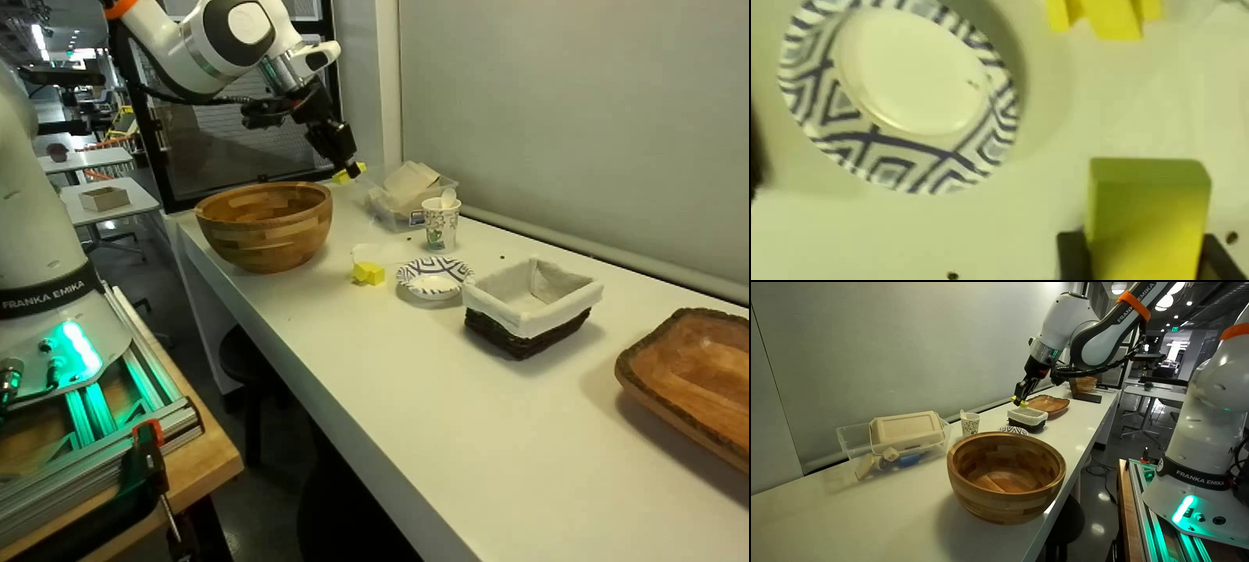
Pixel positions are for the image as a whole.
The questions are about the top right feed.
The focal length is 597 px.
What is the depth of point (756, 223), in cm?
53.4
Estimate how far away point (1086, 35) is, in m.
0.361
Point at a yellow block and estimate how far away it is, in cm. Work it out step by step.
Position in the image: (1151, 235)
Edges: (1091, 258), (1197, 265)
Size in pixels = √((1197 − 1091)² + (265 − 258)²) = 106 px
Real size ≈ 2.8 cm
Distance from the camera = focal length × real size / size in pixels = 597 × 2.8 / 106 = 15.8 cm
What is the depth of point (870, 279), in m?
0.575
